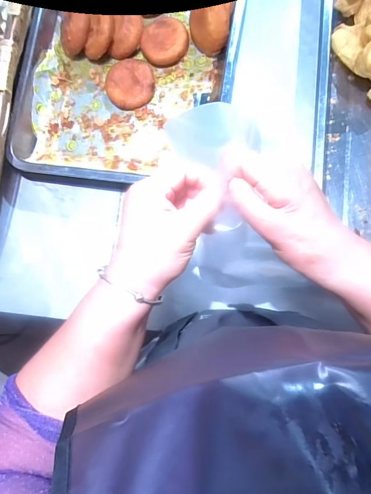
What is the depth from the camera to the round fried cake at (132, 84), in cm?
57.1
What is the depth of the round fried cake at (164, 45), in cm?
57.0
